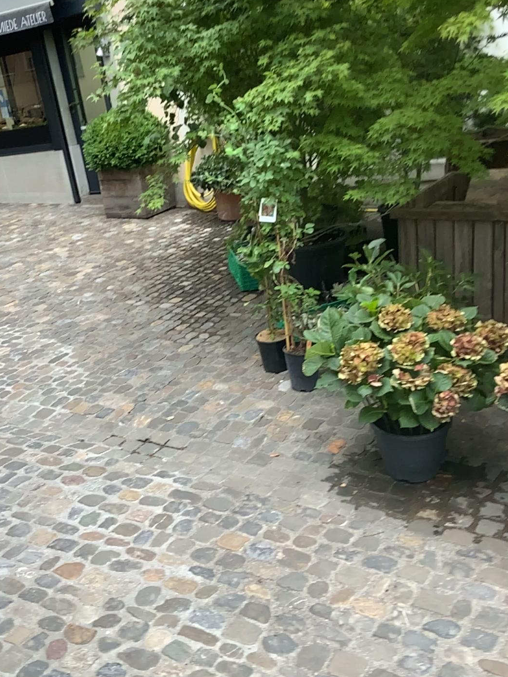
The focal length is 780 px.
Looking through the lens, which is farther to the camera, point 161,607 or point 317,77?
point 317,77

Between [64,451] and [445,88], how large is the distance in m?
2.54

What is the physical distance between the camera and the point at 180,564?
2.64 meters

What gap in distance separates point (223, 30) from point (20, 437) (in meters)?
2.30

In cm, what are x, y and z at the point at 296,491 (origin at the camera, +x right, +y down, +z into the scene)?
(16, 60, 303)

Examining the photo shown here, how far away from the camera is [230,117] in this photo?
3.86 meters

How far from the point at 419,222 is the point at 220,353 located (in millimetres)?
1337

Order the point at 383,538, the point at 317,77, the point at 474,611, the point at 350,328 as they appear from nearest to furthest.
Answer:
1. the point at 474,611
2. the point at 383,538
3. the point at 350,328
4. the point at 317,77

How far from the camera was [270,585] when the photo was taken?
2482 mm

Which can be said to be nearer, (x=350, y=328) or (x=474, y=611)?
(x=474, y=611)

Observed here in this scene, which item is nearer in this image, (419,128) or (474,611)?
(474,611)

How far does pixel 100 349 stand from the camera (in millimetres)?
4754

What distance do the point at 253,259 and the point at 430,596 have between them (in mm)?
2167

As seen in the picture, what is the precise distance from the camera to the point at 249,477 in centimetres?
318

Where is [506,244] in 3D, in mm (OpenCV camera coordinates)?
(1294, -481, 4002)

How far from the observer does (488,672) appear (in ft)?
6.78

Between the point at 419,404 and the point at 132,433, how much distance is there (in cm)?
146

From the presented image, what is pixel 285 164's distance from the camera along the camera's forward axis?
3679 millimetres

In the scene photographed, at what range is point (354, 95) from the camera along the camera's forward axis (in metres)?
3.72

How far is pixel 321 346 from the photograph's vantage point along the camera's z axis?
290 centimetres

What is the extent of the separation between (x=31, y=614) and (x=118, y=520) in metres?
0.55

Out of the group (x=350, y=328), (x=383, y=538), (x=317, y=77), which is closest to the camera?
(x=383, y=538)

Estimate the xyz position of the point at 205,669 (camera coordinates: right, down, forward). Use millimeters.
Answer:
(-135, 923, 2166)
